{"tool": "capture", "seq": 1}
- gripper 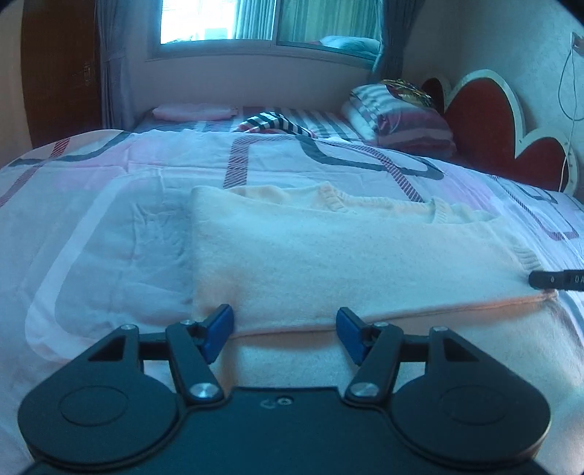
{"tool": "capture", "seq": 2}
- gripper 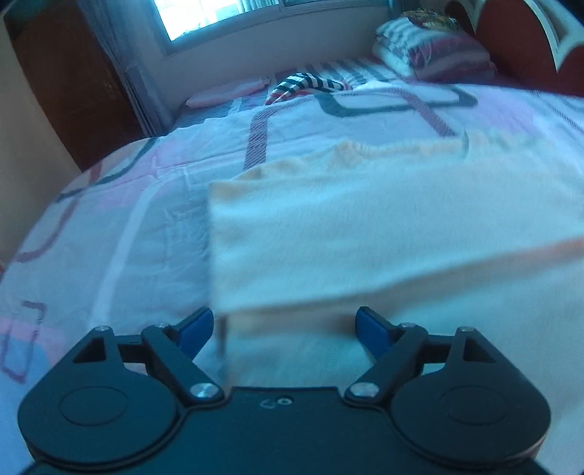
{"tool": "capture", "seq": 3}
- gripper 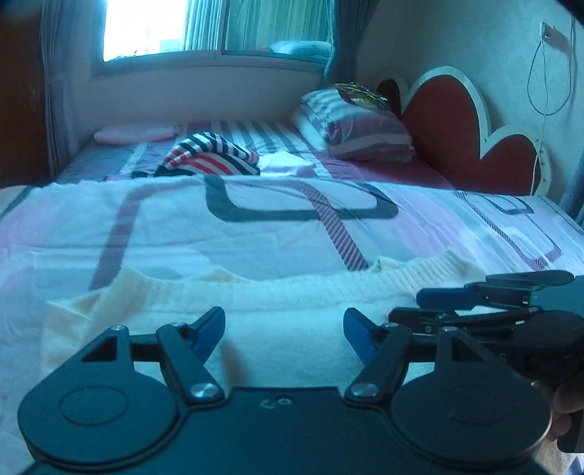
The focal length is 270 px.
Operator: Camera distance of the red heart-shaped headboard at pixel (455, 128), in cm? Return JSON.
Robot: {"answer_cm": 112.7}
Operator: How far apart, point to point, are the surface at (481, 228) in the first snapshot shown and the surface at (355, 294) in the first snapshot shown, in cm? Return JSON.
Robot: {"answer_cm": 23.8}
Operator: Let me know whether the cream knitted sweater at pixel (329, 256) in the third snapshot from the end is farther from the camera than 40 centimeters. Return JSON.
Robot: {"answer": false}
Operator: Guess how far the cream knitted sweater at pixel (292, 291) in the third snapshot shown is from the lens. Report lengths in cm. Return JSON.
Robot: {"answer_cm": 21.7}
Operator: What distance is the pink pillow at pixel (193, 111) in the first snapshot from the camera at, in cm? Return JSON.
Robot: {"answer_cm": 140.8}
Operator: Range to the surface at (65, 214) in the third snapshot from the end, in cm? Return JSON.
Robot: {"answer_cm": 21.7}
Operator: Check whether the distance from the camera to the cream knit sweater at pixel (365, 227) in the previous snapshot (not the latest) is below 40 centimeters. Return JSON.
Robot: {"answer": true}
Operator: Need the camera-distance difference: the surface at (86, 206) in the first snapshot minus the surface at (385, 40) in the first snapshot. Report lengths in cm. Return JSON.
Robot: {"answer_cm": -115.9}
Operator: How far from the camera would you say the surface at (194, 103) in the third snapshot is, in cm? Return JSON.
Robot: {"answer_cm": 150.4}
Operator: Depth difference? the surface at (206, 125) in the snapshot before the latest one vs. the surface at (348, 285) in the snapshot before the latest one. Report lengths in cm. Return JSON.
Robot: {"answer_cm": 26.0}
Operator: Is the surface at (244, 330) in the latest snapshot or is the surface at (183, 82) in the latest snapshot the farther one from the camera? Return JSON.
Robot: {"answer": "surface at (183, 82) in the latest snapshot"}
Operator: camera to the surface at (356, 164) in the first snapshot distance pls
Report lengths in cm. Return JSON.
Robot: {"answer_cm": 38.3}
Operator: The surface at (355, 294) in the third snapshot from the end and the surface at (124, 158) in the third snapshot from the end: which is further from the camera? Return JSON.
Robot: {"answer": "surface at (124, 158) in the third snapshot from the end"}
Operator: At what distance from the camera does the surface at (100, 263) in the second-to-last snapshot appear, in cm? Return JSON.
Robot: {"answer_cm": 24.9}
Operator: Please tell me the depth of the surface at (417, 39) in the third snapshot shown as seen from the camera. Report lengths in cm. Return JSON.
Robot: {"answer_cm": 125.8}
